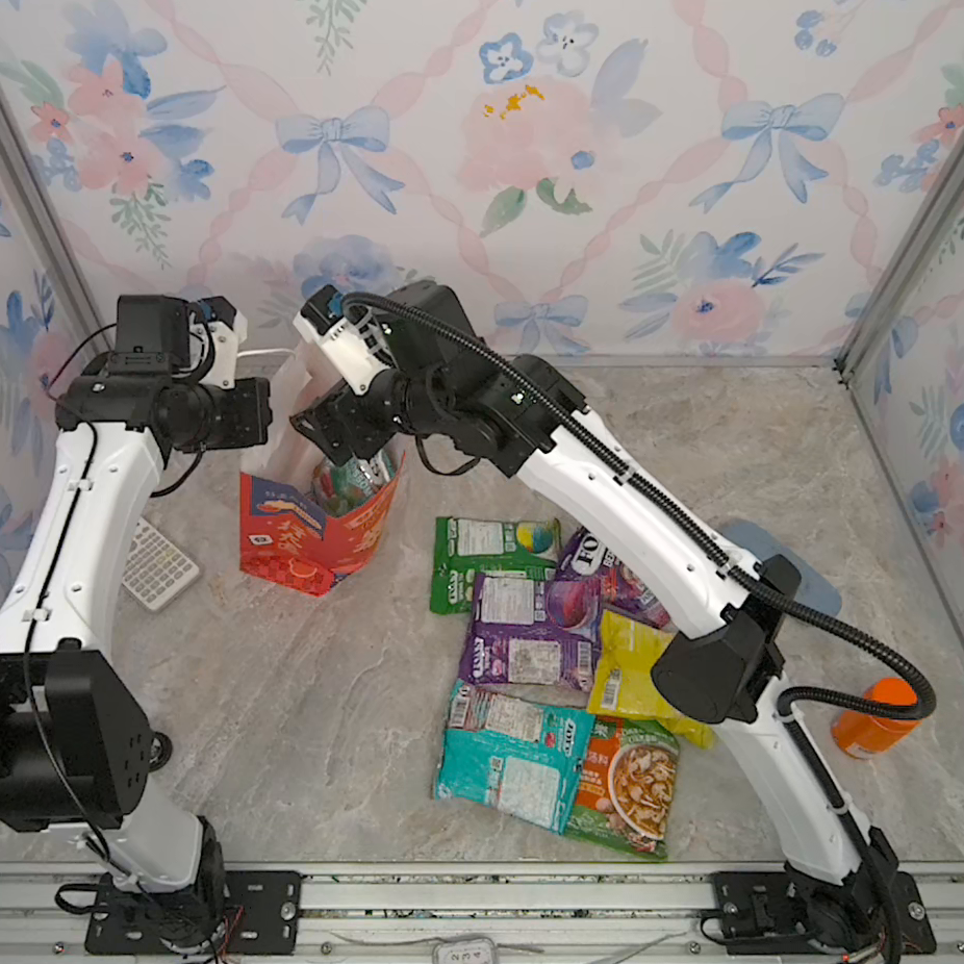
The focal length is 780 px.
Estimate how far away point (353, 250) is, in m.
1.117
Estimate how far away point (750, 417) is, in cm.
116.8
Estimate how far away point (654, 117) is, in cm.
96.8
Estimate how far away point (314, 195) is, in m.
1.053
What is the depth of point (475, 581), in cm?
95.7
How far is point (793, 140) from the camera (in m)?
0.987
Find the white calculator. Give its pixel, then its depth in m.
(157, 569), 0.980 m
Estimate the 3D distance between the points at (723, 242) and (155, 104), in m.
0.779
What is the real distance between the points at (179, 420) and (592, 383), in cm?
75.2
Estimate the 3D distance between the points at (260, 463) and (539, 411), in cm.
36.9
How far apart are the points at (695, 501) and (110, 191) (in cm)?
89.3
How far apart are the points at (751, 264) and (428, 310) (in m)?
0.751
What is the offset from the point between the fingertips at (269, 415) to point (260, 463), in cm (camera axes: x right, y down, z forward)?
-0.4, 5.2, -2.2
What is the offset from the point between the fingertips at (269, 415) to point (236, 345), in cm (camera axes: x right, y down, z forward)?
-1.3, -6.6, -8.5
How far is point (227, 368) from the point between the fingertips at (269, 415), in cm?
11.1
